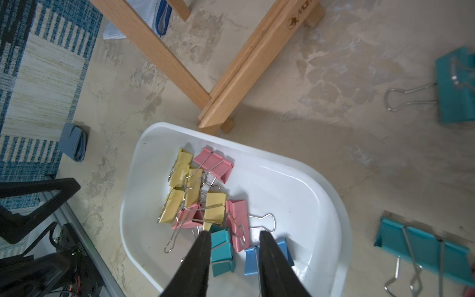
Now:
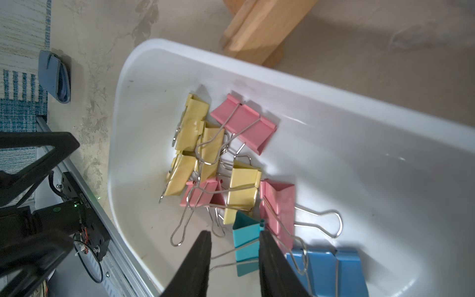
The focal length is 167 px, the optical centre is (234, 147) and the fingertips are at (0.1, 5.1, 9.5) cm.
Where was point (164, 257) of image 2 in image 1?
[160, 266]
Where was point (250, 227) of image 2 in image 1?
[220, 231]
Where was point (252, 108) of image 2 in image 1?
[218, 154]
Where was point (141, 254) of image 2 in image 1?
[141, 263]
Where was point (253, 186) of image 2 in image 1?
[221, 205]
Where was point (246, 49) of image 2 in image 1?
[207, 126]
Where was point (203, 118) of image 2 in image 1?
[189, 163]
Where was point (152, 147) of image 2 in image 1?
[153, 186]
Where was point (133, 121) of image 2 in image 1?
[143, 167]
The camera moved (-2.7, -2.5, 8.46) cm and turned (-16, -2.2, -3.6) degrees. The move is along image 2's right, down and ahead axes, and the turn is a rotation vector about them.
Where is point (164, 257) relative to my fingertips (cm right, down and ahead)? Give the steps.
Same point in image 1: (160, 266)
Lens distortion: small
With the camera's turn undone = (160, 266) rotated by (16, 2.2, 3.6) degrees = (172, 201)
Parallax in y = 201 - 257 = -56 px
Pixels from centre = 201 - 147 = 54 px
Depth = (focal length * move down - pixels from centre * move ahead) / parallax = (167 * (-2.5) - 54 * 8.46) / (-56) = (-417.5 - 456.84) / (-56) = -874.34 / (-56) = 15.6 cm
Right of the camera: about -6.5 cm
Down from the camera: about 9.6 cm
From the fingertips = (right, down, depth) - fingertips = (-6.5, 9.6, 15.6) - (0.1, 5.1, 9.5) = (-6.6, 4.5, 6.1) cm
Between the fingers? no
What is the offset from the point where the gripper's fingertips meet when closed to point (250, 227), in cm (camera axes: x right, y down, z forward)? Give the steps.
Same point in image 1: (220, 231)
Lens distortion: small
With the camera's turn undone = (220, 231) rotated by (16, 2.2, 3.6) degrees = (224, 178)
Parallax in y = 178 - 227 = -49 px
Pixels from centre = 178 - 147 = 31 px
Depth = (focal length * move down - pixels from centre * move ahead) / parallax = (167 * (-2.5) - 31 * 8.46) / (-49) = (-417.5 - 262.26) / (-49) = -679.76 / (-49) = 13.9 cm
Right of the camera: about 1.3 cm
Down from the camera: about 6.2 cm
From the fingertips = (right, down, depth) - fingertips = (1.3, 6.2, 13.9) - (0.1, 5.1, 9.5) = (1.2, 1.1, 4.4) cm
Between the fingers? no
